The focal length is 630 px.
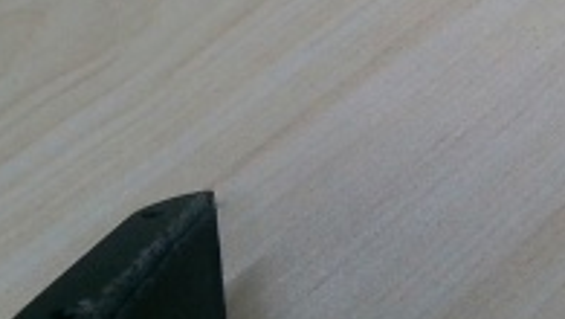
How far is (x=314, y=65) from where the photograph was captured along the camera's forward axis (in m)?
0.131

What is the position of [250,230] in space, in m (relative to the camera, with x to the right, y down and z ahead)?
(-0.005, 0.013, 0.115)

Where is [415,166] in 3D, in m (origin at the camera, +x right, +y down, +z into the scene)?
(0.025, 0.001, 0.115)

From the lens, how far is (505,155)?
0.113 metres

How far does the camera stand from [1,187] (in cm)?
12.9

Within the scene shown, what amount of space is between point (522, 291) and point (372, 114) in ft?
0.146

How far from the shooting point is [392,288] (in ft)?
0.342

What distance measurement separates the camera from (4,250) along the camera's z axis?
122 mm

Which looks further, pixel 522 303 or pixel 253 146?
pixel 253 146

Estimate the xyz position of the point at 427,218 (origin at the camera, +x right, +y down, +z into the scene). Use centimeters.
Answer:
(2.6, 1.1, 10.9)

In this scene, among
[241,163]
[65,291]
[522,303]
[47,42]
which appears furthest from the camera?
[47,42]

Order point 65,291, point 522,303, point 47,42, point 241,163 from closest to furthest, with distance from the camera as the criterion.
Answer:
point 65,291 < point 522,303 < point 241,163 < point 47,42

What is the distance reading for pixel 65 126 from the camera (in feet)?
0.439

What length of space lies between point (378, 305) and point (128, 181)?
0.052 metres

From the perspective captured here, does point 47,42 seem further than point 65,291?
Yes

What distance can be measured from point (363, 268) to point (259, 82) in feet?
0.149

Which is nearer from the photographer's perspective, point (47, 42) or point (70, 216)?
point (70, 216)

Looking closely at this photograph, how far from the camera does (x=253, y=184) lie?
0.392ft

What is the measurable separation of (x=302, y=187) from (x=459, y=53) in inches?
1.70

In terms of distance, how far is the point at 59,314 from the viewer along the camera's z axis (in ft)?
0.220

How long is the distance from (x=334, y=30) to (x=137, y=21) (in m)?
0.043

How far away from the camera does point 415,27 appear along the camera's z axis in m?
0.132
